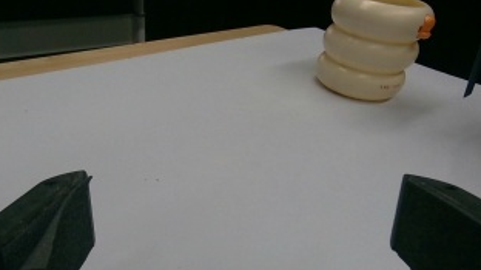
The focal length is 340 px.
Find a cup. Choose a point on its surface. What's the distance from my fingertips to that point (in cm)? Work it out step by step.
Where the fingertips would meet: pixel (237, 193), depth ~ 11.4 cm
Cup: pixel (384, 20), depth ~ 32.3 cm
Forward = object depth - fingertip depth = 32.3 - 11.4 = 20.9 cm
Right of the fingertips ~ 16.2 cm
Down from the fingertips ~ -15.4 cm
Straight-line distance = sqrt(forward**2 + right**2 + down**2) = sqrt(20.9**2 + 16.2**2 + (-15.4)**2) = 30.6 cm
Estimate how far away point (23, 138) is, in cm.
26.3
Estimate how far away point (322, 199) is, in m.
0.24
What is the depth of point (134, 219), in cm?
20.8
